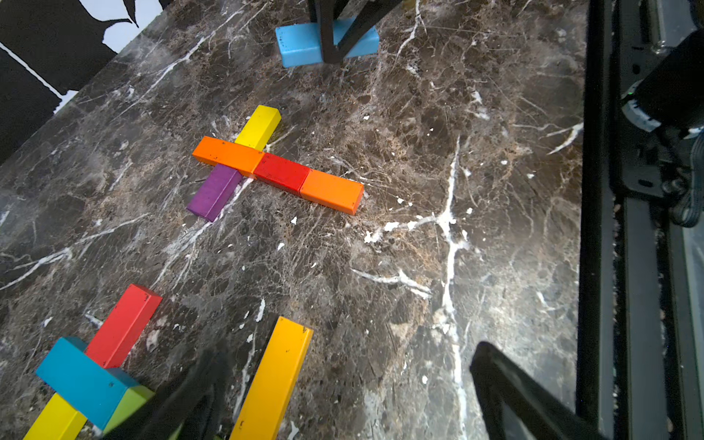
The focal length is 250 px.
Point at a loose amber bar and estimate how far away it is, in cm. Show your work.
Position in the image: (272, 377)
Edges: (254, 377), (292, 392)
Span in pixels = sqrt((292 - 254)^2 + (392 - 377)^2) = 41 px
True span ≈ 3.2 cm
Depth = focal length * true span / span in pixels = 250 * 3.2 / 41 = 19.5 cm
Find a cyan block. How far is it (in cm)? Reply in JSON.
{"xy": [81, 381], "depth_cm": 20.4}
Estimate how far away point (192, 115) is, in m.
0.345
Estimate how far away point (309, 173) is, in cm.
26.3
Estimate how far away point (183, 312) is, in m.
0.233
